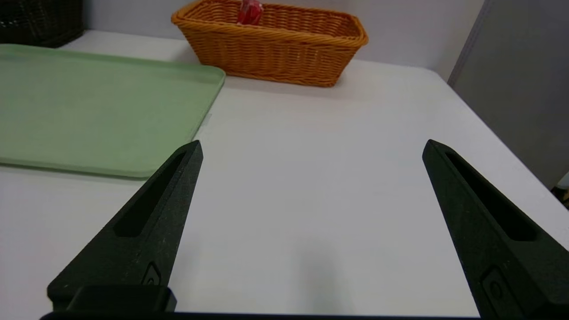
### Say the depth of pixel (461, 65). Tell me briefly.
About 0.639 m.

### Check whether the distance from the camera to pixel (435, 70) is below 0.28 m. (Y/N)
N

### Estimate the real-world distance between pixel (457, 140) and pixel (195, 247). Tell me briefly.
0.356 m

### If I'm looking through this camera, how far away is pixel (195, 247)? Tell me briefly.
The depth is 0.218 m.

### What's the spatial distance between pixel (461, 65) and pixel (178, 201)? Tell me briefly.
~0.729 m

